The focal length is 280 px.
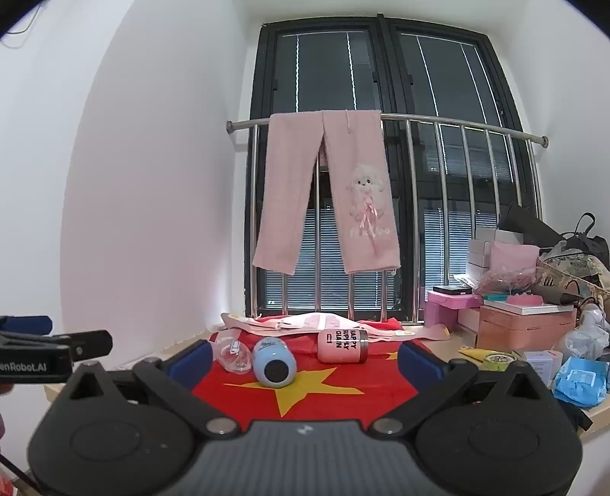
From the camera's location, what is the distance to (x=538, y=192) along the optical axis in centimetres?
97.2

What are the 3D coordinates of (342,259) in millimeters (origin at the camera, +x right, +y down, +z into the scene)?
(140, -67, 1151)

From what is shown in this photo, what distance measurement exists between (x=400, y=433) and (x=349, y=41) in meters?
1.797

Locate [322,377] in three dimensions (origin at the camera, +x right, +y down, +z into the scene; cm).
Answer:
(3.1, 21.4, 57.6)

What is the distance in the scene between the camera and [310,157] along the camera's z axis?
3.441ft

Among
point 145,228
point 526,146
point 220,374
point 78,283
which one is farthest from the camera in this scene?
point 526,146

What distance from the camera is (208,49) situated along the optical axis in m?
0.826

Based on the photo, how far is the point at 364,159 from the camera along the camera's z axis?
1.012m

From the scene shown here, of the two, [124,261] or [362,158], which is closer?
[124,261]

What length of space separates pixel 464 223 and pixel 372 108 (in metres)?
0.710

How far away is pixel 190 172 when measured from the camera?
86.6 cm

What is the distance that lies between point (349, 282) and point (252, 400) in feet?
2.376

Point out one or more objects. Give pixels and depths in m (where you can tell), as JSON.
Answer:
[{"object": "pink cup", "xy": [343, 345], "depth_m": 0.638}, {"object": "clear plastic cup", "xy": [233, 353]}, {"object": "blue packet", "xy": [580, 385]}, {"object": "light blue cup", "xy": [275, 363], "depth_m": 0.506}, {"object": "tape roll", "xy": [496, 361], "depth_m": 0.481}, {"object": "red flag cloth", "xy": [324, 397], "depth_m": 0.469}]

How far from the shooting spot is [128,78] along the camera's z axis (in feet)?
1.542

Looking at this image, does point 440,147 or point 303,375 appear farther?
point 440,147

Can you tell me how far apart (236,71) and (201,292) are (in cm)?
110.0

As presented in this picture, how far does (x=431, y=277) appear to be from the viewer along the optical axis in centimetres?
115.6

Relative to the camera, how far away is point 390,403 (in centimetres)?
43.0
